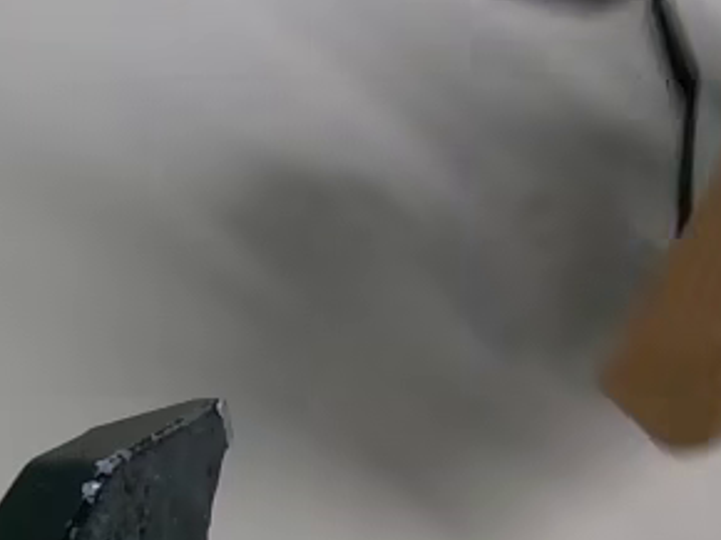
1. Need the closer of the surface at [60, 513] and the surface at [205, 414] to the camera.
surface at [60, 513]
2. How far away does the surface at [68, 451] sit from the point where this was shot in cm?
7.9
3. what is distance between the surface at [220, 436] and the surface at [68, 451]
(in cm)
2.4
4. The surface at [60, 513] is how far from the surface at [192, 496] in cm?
2.3
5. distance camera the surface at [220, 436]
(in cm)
10.0
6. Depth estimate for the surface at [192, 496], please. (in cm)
9.1
